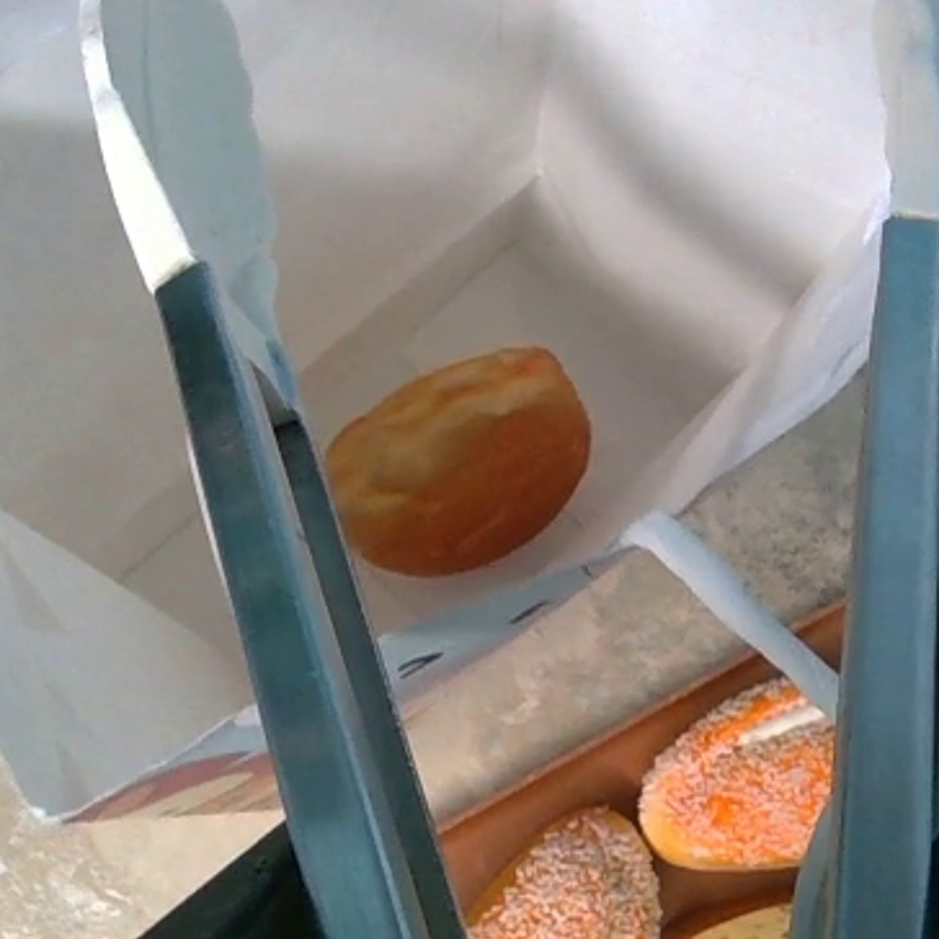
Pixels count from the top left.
Checking the round bun @ (x=566, y=924) against the brown tray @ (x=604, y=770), the one nearer my gripper is the round bun.
To be level with the white paper bag @ (x=584, y=130), the gripper must still advance 0.27 m.
The gripper is lined up with the white paper bag @ (x=584, y=130) once it moves 0.01 m to the left and 0.03 m up.
